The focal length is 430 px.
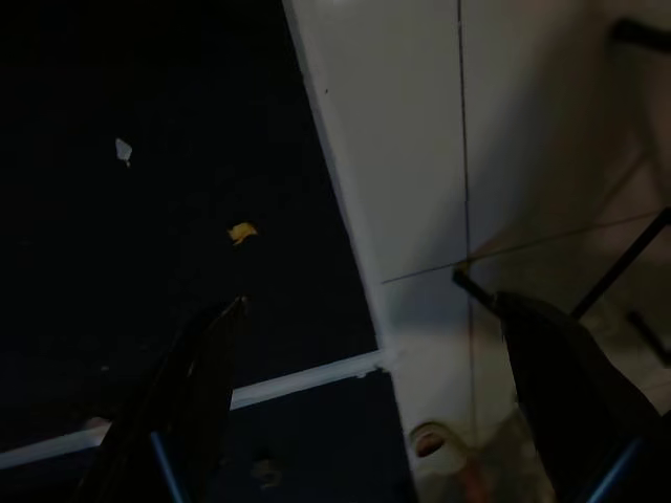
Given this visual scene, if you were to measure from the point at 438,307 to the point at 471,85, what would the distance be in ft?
1.238

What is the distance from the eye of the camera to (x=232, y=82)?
1.591ft

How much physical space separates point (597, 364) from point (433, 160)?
53.5cm

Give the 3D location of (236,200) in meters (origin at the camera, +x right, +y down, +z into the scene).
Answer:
(-0.132, -0.061, 0.566)

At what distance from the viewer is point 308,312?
27.59 inches

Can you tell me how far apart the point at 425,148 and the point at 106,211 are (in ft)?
1.405

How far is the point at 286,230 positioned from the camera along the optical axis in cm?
60.4

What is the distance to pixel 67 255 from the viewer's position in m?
0.581

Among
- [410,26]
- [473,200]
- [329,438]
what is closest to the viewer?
[410,26]

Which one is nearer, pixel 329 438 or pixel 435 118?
pixel 435 118

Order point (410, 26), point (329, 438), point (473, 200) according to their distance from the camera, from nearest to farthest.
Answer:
1. point (410, 26)
2. point (473, 200)
3. point (329, 438)

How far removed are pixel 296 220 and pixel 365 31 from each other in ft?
0.834

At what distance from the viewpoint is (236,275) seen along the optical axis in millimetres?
632

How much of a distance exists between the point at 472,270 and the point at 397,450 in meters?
0.477

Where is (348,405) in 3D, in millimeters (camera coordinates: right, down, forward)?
(26, 316, 844)

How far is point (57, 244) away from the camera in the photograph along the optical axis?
0.570m

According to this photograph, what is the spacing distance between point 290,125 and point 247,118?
0.052 m

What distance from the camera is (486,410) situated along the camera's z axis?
0.919m

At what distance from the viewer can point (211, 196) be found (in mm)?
557

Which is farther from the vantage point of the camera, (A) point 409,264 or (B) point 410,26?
(A) point 409,264

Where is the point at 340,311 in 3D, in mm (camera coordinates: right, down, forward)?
(7, 109, 711)

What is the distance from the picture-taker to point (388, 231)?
25.11 inches
